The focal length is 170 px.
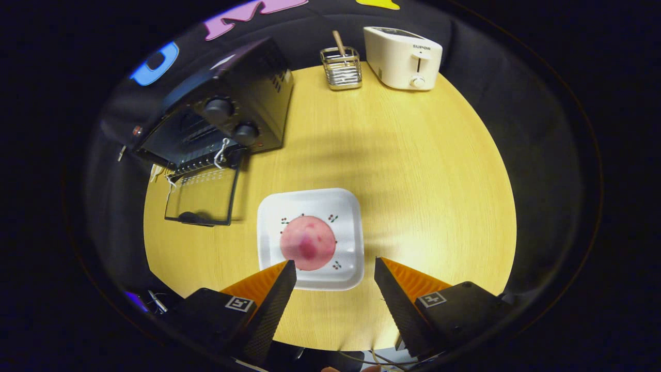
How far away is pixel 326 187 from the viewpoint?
0.251 metres

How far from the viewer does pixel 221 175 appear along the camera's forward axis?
29.3 cm

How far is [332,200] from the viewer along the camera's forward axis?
0.239 metres

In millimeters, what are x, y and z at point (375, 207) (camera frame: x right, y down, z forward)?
(57, 31, 231)

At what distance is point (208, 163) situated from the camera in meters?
0.257

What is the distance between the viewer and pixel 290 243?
0.222 m

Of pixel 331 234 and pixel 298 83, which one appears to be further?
pixel 298 83

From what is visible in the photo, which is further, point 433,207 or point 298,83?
point 298,83

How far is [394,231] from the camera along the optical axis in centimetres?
21.5

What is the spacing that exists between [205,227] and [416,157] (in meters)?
0.432

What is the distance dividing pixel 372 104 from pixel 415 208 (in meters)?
0.258

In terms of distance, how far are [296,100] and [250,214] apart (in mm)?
315

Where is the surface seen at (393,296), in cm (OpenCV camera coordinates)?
(4.0, 8.4, 8.5)

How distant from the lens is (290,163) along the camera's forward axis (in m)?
0.276

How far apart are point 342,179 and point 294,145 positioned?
119mm

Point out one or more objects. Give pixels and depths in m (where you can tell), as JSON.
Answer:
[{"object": "white square plate", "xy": [345, 206], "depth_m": 0.234}, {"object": "wire utensil holder", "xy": [341, 68]}, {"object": "cream pop-up toaster", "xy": [404, 58]}, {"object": "black toaster oven", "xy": [222, 111], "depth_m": 0.149}, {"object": "round wooden table", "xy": [423, 175], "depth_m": 0.239}]

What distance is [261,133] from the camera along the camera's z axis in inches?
9.04
